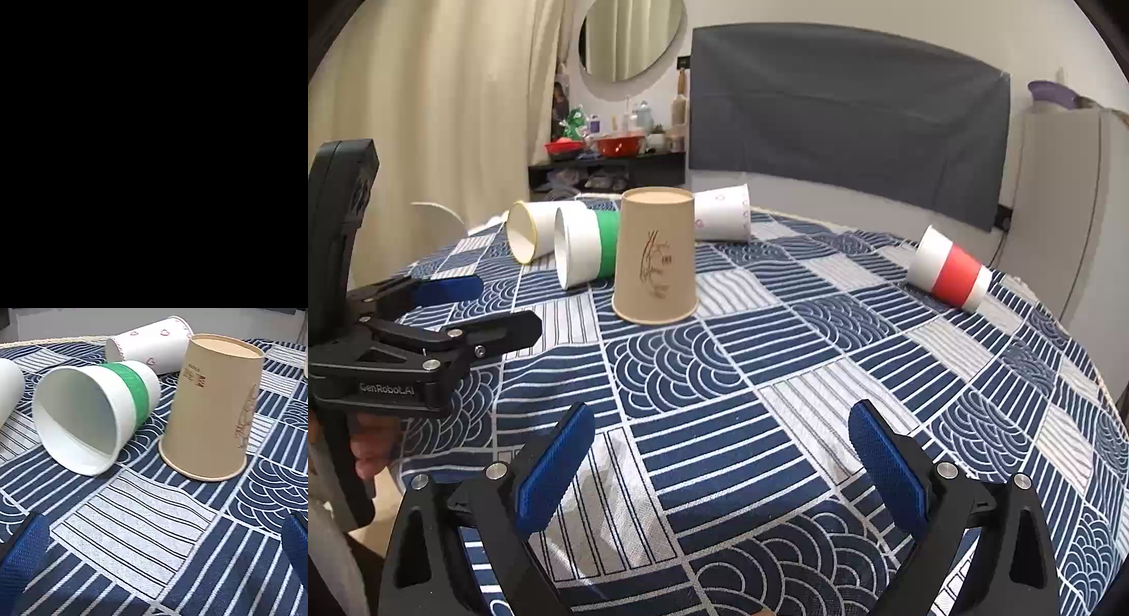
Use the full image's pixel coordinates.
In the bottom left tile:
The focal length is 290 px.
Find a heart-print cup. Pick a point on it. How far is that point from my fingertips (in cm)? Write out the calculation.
Where the fingertips would meet: pixel (163, 509), depth ≈ 13.1 cm
Heart-print cup: pixel (151, 346), depth ≈ 30.6 cm
Ahead = object depth - fingertip depth = 30.6 - 13.1 = 17.5 cm
Right of the fingertips ≈ -1.4 cm
Down from the fingertips ≈ -13.0 cm
Straight-line distance = √(ahead² + right² + down²) = √(17.5² + (-1.4)² + (-13.0)²) = 21.8 cm
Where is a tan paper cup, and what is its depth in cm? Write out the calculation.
Pixel: (214, 410)
Edges: (173, 398), (253, 419)
Apparent span = √((253 - 173)² + (419 - 398)²) = 83 px
Real span ≈ 5.4 cm
Depth = focal length · real span / apparent span = 290 · 5.4 / 83 = 18.9 cm
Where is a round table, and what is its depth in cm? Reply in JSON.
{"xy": [118, 597], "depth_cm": 12.1}
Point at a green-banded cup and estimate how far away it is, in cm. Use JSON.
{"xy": [94, 414], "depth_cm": 21.9}
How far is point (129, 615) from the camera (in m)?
0.113
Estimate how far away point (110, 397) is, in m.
0.167
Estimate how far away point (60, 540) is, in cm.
14.5
